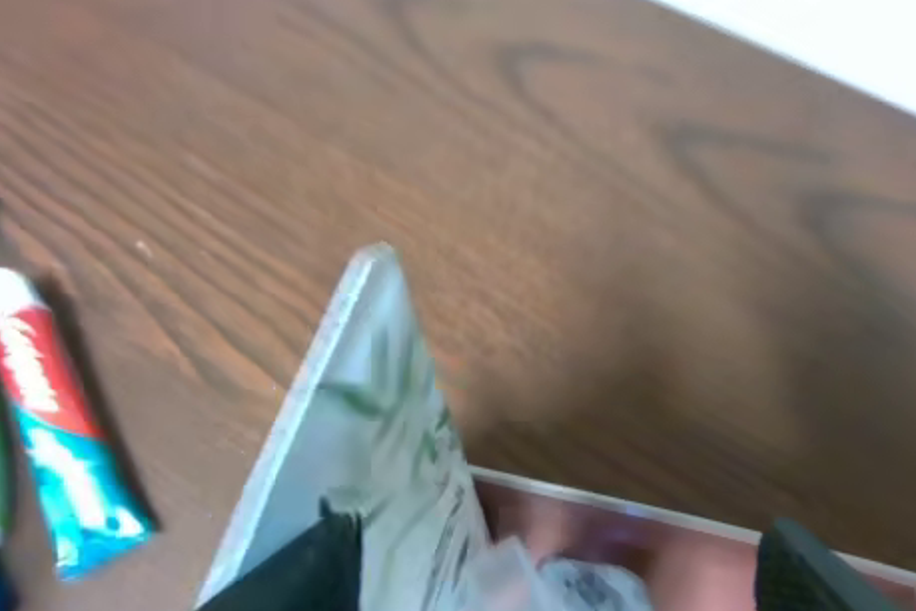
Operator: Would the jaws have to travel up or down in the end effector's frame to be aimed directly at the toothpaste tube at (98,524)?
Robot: Down
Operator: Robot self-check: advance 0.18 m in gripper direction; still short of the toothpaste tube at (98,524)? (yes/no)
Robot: No
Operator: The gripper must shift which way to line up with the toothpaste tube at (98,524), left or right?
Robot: left
